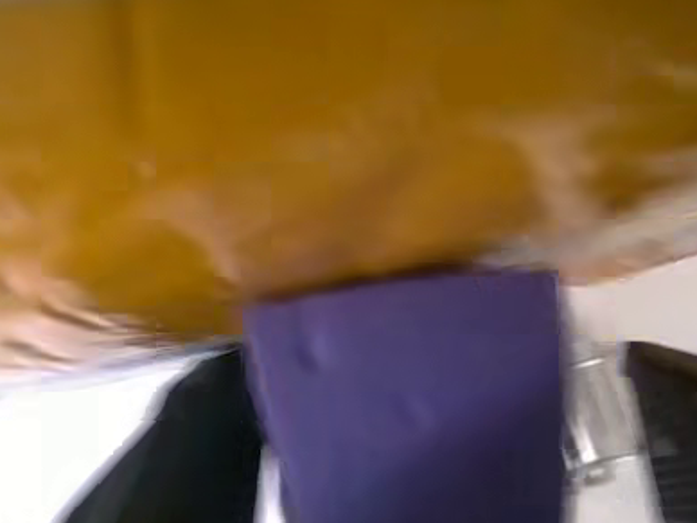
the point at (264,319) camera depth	7 centimeters
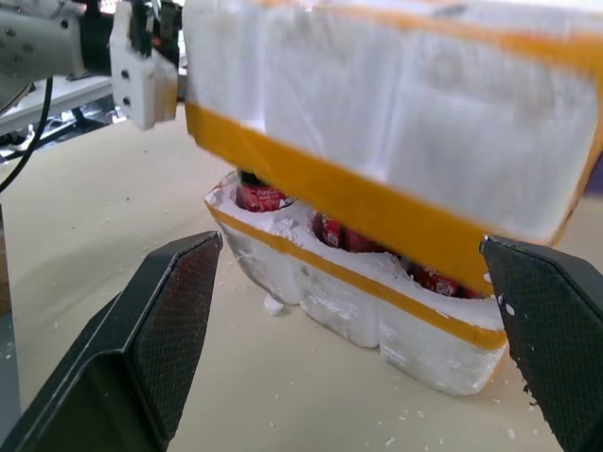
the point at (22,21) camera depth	25 centimeters
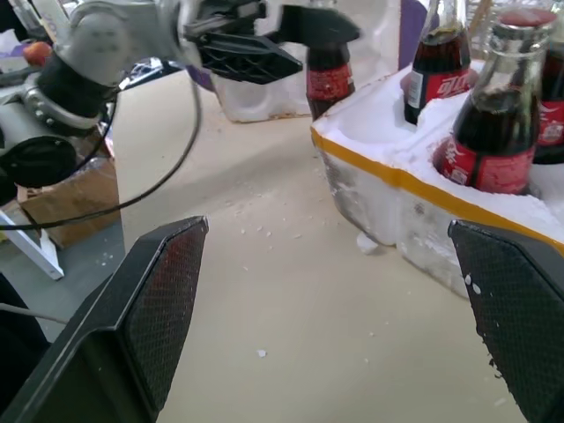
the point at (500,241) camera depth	8 centimeters
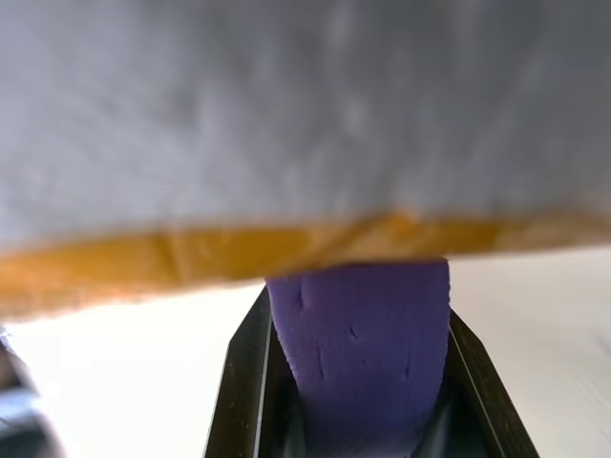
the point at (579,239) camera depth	6 centimeters
